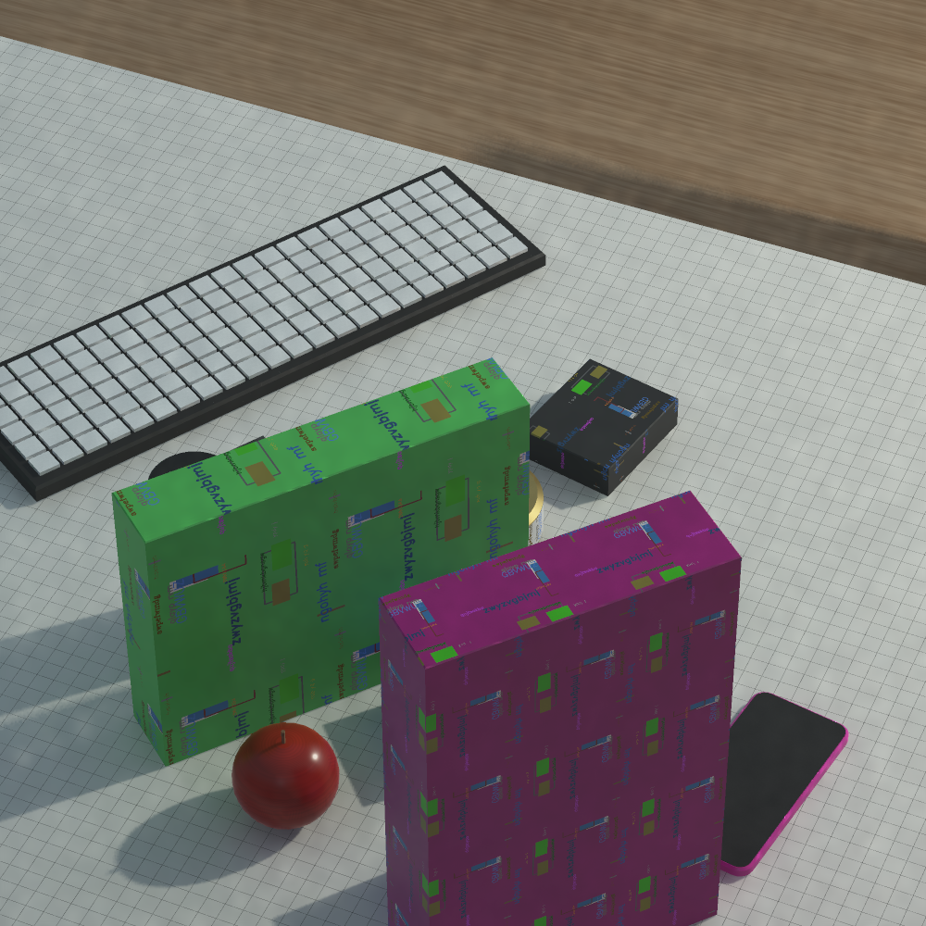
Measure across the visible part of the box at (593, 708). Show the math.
Physical span ≈ 20.7 cm
Opposite edges: (381, 708), (731, 708)
Span in pixels = 731 − 381 = 350 px
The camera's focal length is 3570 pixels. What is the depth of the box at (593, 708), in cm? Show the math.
Distance = focal length × physical span / span in pixels = 3570 × 20.7 / 350 = 211.1 cm
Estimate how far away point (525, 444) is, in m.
2.25
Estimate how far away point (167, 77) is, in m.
4.00
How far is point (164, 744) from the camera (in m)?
2.27
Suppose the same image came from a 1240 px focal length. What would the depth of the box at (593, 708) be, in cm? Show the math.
Distance = focal length × physical span / span in pixels = 1240 × 20.7 / 350 = 73.3 cm
